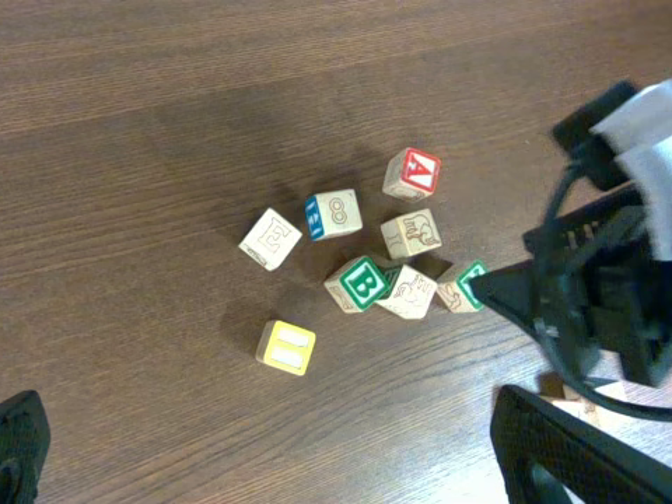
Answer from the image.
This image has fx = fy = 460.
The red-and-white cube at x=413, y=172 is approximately 4.1 cm in width.
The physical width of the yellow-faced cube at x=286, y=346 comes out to 3.6 cm.
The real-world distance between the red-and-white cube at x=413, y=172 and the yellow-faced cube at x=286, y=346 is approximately 16.5 cm.
